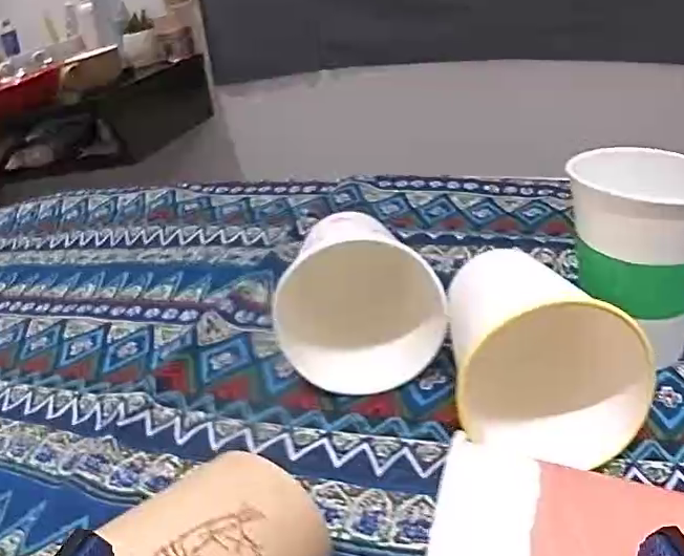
<question>In this picture, how far from the camera is the point at (258, 169)? Measure in centimeters. Format: JSON</question>
<answer>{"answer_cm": 130}</answer>
<question>Between the point at (584, 346) and the point at (135, 425), which is at greater depth? Format: JSON</question>
<answer>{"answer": "point at (135, 425)"}</answer>
<question>What's the as-the-crow-flies distance from the point at (11, 189) to the point at (584, 346)? Measure in centimeters. Format: JSON</question>
<answer>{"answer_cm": 128}</answer>
<question>What distance separates the point at (297, 313) from the camera? Measure in centimeters. Format: JSON</question>
<answer>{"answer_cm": 28}</answer>
<question>Is the point at (185, 422) more distant from the camera than 20cm? Format: JSON</question>
<answer>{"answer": true}</answer>
<question>Calculate the distance from the point at (297, 313) to the point at (258, 169). Measure in centimeters. Format: JSON</question>
<answer>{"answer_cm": 106}</answer>
